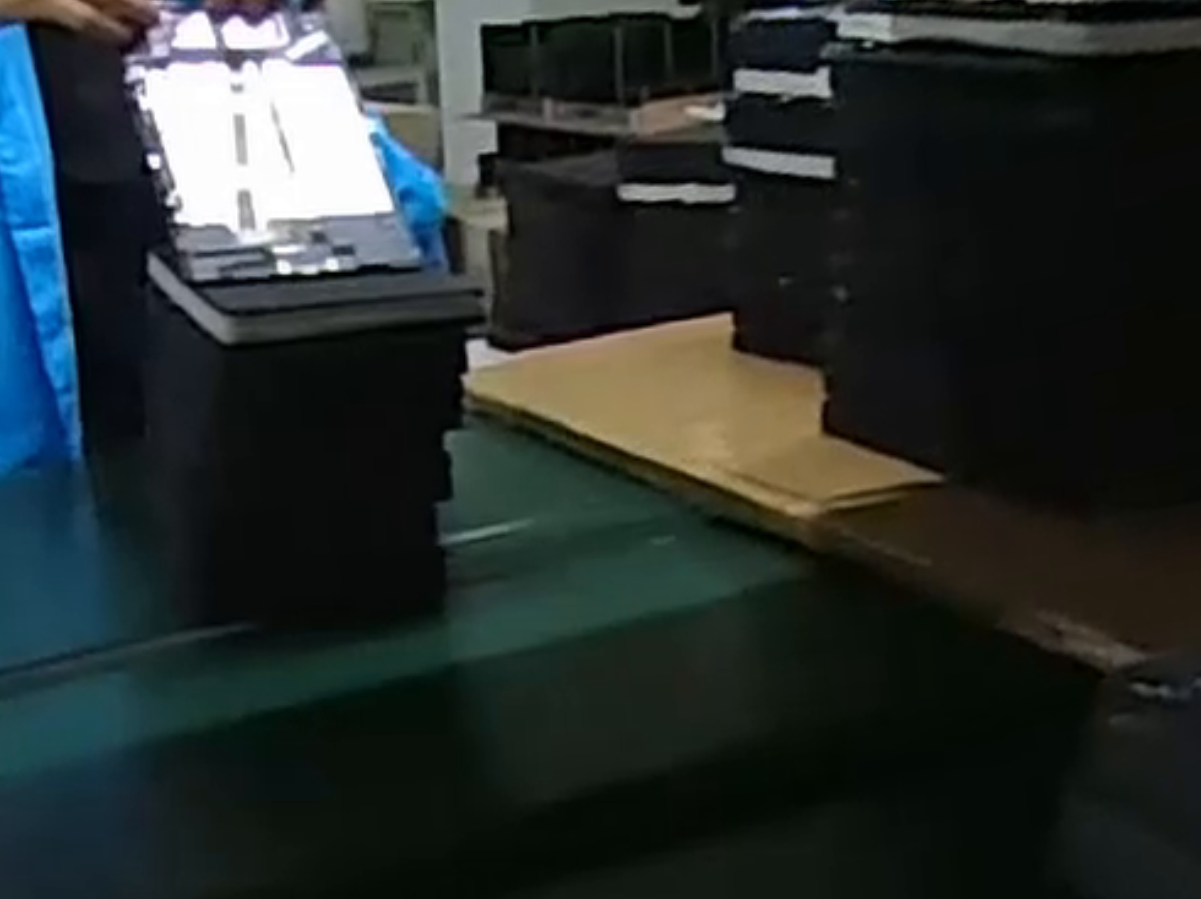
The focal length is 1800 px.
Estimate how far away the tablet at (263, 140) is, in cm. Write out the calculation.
Edges: (166, 236), (437, 238)
Actual span ~ 17.0 cm
Span in the image = sqrt((437 - 166)**2 + (238 - 236)**2) = 271 px
Depth = focal length * actual span / span in the image = 1800 * 17.0 / 271 = 112.9 cm
